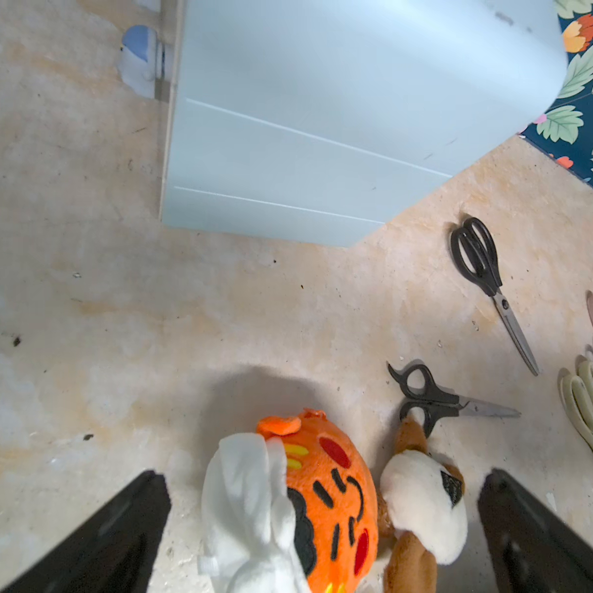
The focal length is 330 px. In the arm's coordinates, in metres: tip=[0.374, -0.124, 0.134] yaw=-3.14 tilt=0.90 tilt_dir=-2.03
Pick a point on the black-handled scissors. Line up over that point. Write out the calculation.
Black-handled scissors: at (442, 404)
Spot straight below the gripper: (257, 458)
Offset right in the picture ≈ 0.169 m
Offset up in the picture ≈ 0.023 m
Picture right, in the arm's axes = (cos(yaw), sin(yaw)) = (cos(-3.14), sin(-3.14)) = (-1.000, -0.002)
Picture up, in the arm's axes = (-sin(yaw), cos(yaw)) = (0.002, -1.000)
Move = offset right × picture right + offset up × picture up = 0.169 × (-1.000, -0.002) + 0.023 × (0.002, -1.000) = (-0.169, -0.023) m
Target = tip + move = (0.374, -0.124) + (-0.169, -0.023) = (0.205, -0.147) m
Length of the move = √((-0.169)² + (-0.023)²) = 0.171 m
Lined up already (within 0.02 m)? 0.171 ≥ 0.02, so no
